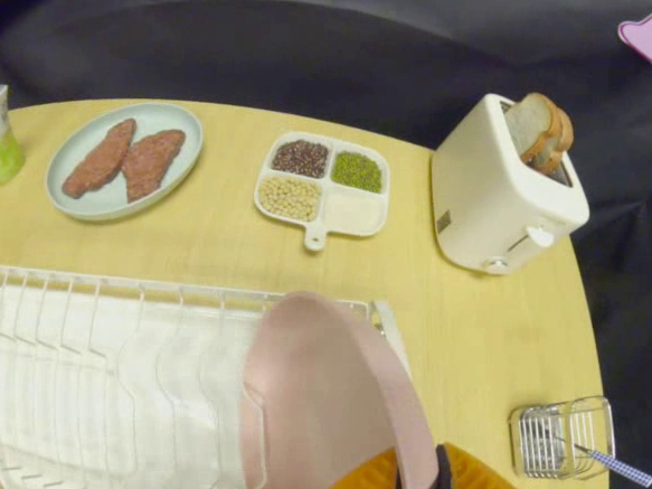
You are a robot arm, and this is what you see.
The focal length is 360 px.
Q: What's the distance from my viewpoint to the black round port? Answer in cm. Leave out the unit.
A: No black round port visible
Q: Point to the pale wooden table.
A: (x=481, y=335)
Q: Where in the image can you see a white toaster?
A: (x=499, y=194)
